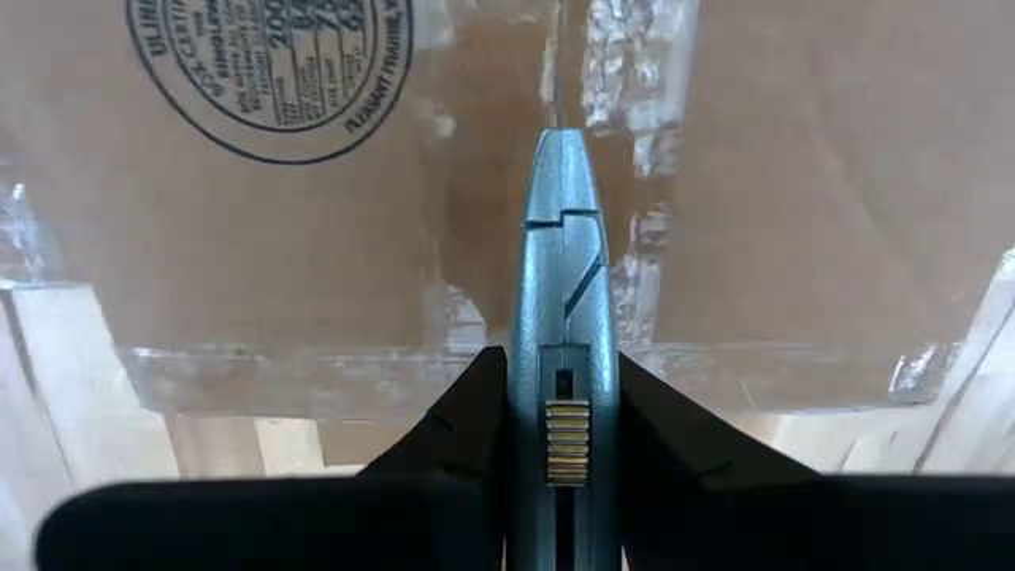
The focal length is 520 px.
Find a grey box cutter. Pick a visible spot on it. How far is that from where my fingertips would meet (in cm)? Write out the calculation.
Where the fingertips would meet: pixel (555, 369), depth ≈ 10.9 cm
Grey box cutter: pixel (557, 302), depth ≈ 8.0 cm
Ahead = object depth - fingertip depth = 8.0 - 10.9 = -2.9 cm
Right of the fingertips ≈ -0.2 cm
Down from the fingertips ≈ -1.5 cm
Distance = √(ahead² + right² + down²) = √((-2.9)² + (-0.2)² + (-1.5)²) = 3.3 cm
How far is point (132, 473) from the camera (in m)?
0.25
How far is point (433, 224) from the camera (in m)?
0.11
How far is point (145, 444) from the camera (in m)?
0.24
